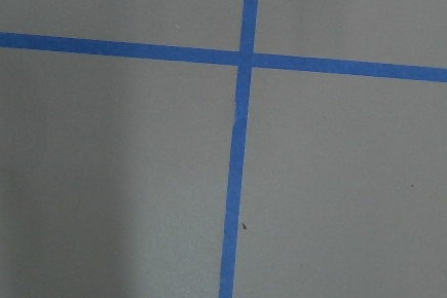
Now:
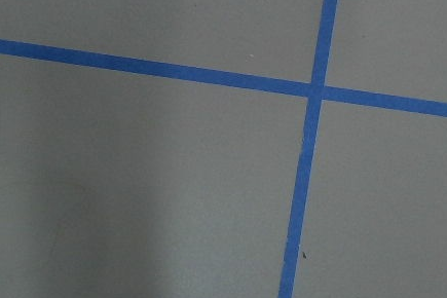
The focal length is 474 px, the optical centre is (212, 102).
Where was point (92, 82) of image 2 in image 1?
[13, 64]
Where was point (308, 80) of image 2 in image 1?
[237, 48]
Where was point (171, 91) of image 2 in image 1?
[96, 68]
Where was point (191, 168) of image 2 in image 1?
[123, 145]
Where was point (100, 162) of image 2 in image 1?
[27, 146]
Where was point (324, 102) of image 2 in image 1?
[254, 69]
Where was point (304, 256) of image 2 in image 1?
[244, 227]
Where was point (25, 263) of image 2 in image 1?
out of view
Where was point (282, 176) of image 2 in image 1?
[216, 147]
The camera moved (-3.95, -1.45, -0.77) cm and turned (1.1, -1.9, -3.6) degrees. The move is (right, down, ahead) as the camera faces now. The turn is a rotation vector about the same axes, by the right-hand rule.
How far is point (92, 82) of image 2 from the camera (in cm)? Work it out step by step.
Match in image 1: (13, 64)
Lens distortion: small
With the camera's turn undone = (13, 64) rotated by (-1.1, 1.9, 3.6) degrees = (34, 62)
Shift in x = 34 - 92 = -58 px
Pixels from centre = 34 - 212 = -178 px
Depth = (focal length · move right - pixels from centre · move ahead) / shift = (474 · (-3.95) - (-178) · (-0.77)) / (-58) = (-1872.3 - 137.06) / (-58) = -2009.36 / (-58) = 34.6 cm
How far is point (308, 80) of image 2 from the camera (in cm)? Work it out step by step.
Match in image 1: (237, 48)
Lens distortion: small
With the camera's turn undone = (237, 48) rotated by (-1.1, 1.9, 3.6) degrees = (256, 59)
Shift in x = 256 - 308 = -52 px
Pixels from centre = 256 - 212 = 44 px
Depth = (focal length · move right - pixels from centre · move ahead) / shift = (474 · (-3.95) - 44 · (-0.77)) / (-52) = (-1872.3 - (-33.88)) / (-52) = -1838.42 / (-52) = 35.4 cm
